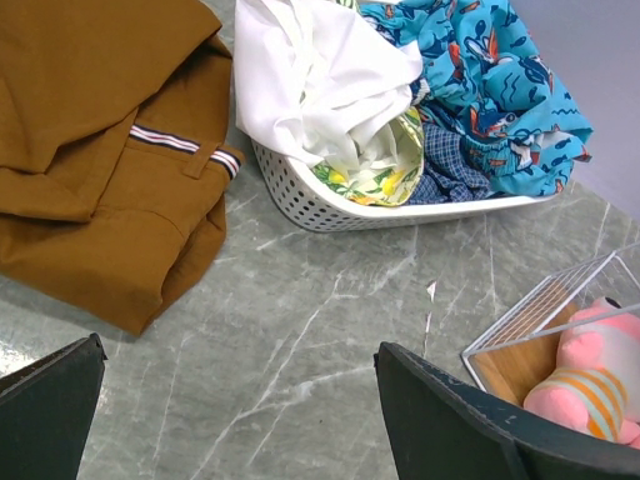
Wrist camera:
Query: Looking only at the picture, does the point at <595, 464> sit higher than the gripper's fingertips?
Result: No.
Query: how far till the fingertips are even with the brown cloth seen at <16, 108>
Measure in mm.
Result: 233 mm.
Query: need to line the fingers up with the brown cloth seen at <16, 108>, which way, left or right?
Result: Left.
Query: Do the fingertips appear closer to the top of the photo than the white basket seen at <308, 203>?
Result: No.
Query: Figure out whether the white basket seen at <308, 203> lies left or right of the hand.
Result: Right.
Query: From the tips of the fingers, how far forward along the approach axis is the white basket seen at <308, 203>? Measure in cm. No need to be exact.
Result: 24 cm.
